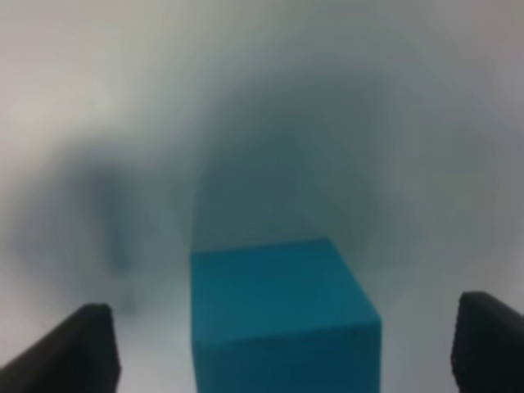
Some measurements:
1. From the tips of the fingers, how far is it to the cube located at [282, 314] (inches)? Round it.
Approximately 1 inch
